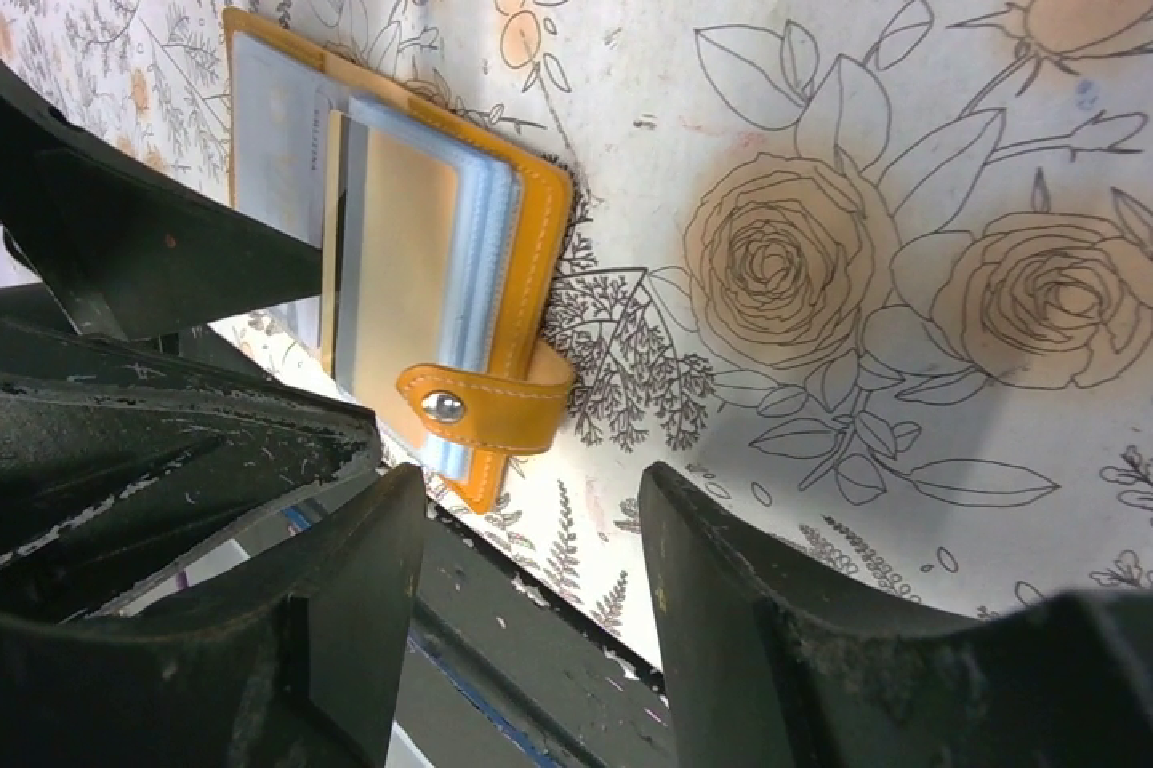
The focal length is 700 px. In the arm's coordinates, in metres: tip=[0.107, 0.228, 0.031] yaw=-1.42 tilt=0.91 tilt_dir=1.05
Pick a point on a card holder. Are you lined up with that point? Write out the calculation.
Card holder: at (511, 396)
Going straight down, the gripper lands at: (610, 440)
Offset right in the image ≈ -0.014 m
Offset up in the image ≈ 0.012 m
Image right, in the arm's axes = (cos(yaw), sin(yaw)) = (cos(-1.42), sin(-1.42)) = (0.150, -0.989)
Image up, in the arm's axes = (-sin(yaw), cos(yaw)) = (0.989, 0.150)
Move = offset right × image right + offset up × image up = -0.014 × (0.150, -0.989) + 0.012 × (0.989, 0.150) = (0.010, 0.016) m
Goal = tip + move = (0.107, 0.228) + (0.010, 0.016) = (0.117, 0.244) m
Length of the move = √(0.010² + 0.016²) = 0.019 m
Lined up (within 0.02 m)? 0.019 < 0.02, so yes
